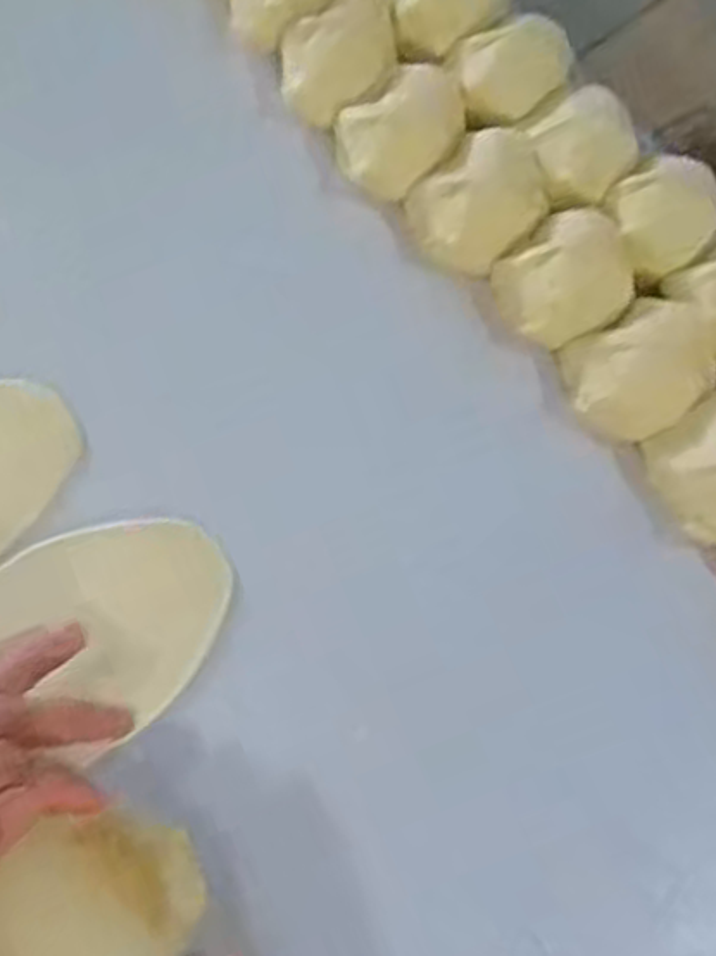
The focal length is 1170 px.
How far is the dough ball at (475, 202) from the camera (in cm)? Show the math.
Edge pixels: (421, 255), (531, 146)
Real size ≈ 7.0 cm
Size in pixels = sqrt((531 - 421)^2 + (255 - 146)^2) = 155 px
Depth = focal length * real size / size in pixels = 1170 * 7.0 / 155 = 52.8 cm
